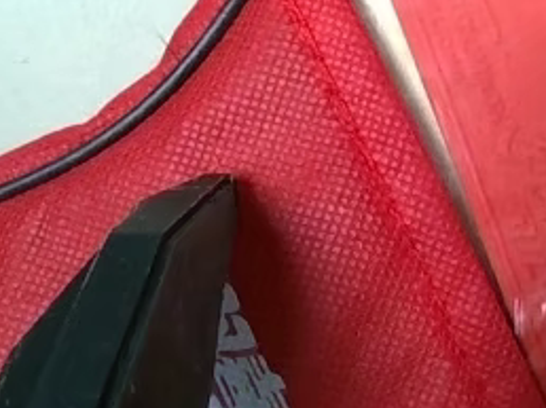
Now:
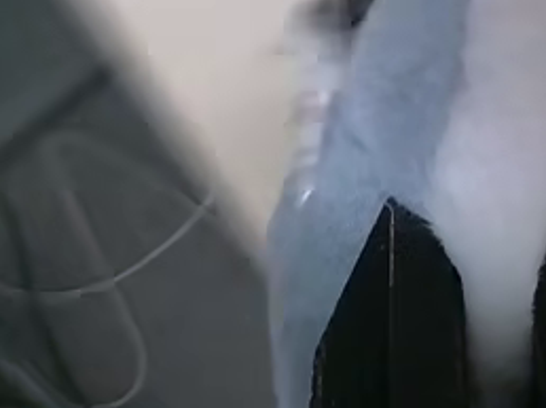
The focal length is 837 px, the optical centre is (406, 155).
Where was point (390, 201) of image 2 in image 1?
moved
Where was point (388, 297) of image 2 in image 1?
on the gripper
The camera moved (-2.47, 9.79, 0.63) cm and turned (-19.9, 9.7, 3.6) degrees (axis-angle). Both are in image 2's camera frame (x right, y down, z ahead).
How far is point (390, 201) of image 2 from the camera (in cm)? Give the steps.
Same point in image 1: it moved, so can't triangulate
Depth ≈ 11.0 cm
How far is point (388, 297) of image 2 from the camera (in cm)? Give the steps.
Same point in image 1: it moves with the camera, so can't triangulate
Depth ≈ 9.6 cm
